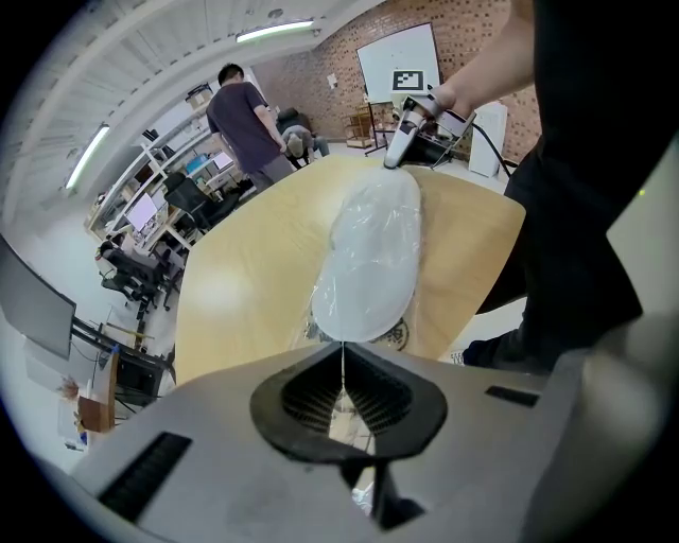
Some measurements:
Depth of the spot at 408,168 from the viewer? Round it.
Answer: Around 31 cm
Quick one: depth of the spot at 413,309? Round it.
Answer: Around 14 cm
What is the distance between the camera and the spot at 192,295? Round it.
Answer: Around 27 cm
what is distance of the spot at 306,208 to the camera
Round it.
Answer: Around 32 cm
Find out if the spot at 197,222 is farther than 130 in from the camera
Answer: No
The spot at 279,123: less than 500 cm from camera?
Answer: Yes
